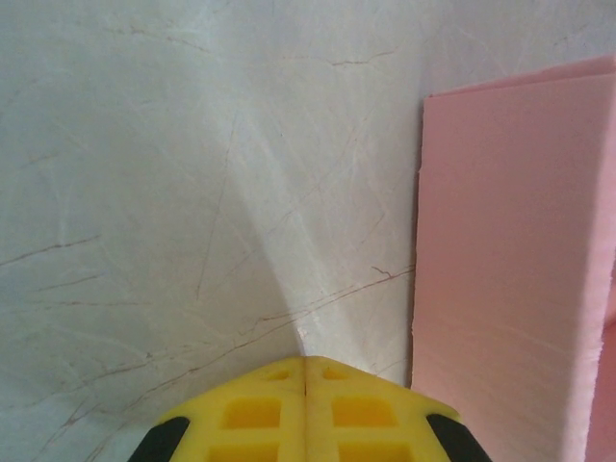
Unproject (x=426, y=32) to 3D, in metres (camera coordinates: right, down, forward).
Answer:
(0.028, -0.045, 0.084)

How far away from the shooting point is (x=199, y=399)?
68mm

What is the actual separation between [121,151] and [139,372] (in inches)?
1.60

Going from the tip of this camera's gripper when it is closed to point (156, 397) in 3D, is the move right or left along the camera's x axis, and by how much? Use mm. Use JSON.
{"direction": "left", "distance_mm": 29}

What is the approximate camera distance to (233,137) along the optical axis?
6.9 centimetres

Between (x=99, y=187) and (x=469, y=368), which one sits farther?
(x=469, y=368)

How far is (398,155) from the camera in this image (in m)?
0.09

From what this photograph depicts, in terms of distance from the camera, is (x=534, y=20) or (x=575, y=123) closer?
(x=575, y=123)

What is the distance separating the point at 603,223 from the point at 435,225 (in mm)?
34

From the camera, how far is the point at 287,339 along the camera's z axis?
86 mm

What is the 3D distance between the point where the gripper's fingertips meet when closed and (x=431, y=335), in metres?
0.04

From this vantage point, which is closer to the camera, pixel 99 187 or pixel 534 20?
pixel 99 187

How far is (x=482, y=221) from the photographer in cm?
8.2

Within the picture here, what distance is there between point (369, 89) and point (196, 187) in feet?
0.14

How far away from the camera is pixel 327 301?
89 mm

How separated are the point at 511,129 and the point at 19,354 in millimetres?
96

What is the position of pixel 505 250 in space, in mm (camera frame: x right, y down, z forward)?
(43, 4, 79)

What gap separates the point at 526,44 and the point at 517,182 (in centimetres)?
5.3

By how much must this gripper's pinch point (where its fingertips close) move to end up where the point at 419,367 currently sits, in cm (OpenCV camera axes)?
(3.2, 0.3, 1.3)

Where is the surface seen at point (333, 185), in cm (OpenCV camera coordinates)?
(0.7, -1.0, 8.2)

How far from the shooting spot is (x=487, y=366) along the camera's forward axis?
0.09 metres

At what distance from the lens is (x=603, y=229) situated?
6.5 cm

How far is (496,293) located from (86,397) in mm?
85

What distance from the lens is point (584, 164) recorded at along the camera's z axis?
0.06 metres
